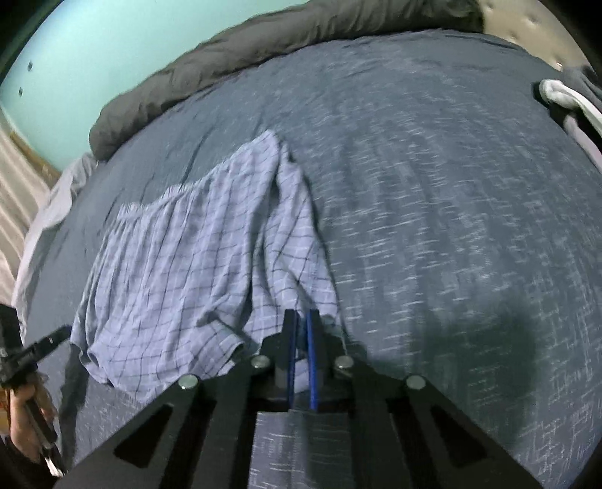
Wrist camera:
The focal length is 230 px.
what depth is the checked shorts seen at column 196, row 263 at 179 millimeters
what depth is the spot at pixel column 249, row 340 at 133 millimeters
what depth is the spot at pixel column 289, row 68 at 430 millimeters
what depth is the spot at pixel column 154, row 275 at 191 millimeters
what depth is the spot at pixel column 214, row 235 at 189 millimeters
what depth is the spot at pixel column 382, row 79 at 261 millimeters
